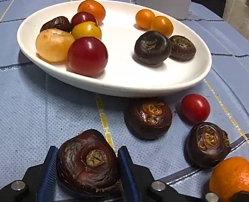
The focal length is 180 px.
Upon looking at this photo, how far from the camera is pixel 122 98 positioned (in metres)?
0.184

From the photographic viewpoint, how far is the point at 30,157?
123 millimetres

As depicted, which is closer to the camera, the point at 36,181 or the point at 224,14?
the point at 36,181

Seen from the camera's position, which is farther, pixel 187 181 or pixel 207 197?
pixel 187 181

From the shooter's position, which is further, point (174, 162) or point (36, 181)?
point (174, 162)

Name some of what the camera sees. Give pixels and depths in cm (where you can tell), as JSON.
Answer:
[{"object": "white plate", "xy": [120, 89], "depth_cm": 13.9}, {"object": "cherry tomato", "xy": [194, 108], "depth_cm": 16.8}, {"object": "dark water chestnut", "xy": [87, 165]}]

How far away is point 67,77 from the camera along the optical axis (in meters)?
0.138

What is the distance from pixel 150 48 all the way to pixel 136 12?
151 mm

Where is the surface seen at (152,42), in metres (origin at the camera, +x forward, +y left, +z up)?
(0.209, -0.035, 0.069)

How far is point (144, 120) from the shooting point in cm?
14.7

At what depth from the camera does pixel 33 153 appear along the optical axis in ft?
0.413

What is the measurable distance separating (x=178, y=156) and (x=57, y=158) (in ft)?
0.335

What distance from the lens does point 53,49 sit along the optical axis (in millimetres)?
169

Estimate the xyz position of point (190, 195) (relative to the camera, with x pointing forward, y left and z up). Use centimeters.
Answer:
(12.8, -5.6, -7.4)

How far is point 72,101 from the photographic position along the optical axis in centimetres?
17.0

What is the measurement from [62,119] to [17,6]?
1.196 feet

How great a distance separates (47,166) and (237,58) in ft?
1.281

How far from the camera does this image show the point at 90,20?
22.1 cm
